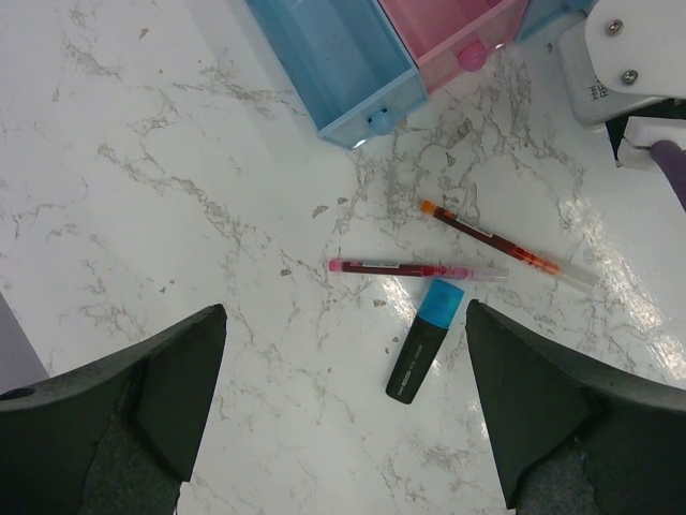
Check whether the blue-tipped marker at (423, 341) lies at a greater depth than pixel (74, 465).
yes
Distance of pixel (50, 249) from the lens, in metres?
It's about 0.422 m away.
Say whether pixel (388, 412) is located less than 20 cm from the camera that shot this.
no
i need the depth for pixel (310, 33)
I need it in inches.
It's about 13.3 in away.
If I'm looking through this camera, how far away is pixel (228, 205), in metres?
Its depth is about 0.373 m.
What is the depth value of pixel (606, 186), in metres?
The depth is 0.305 m.
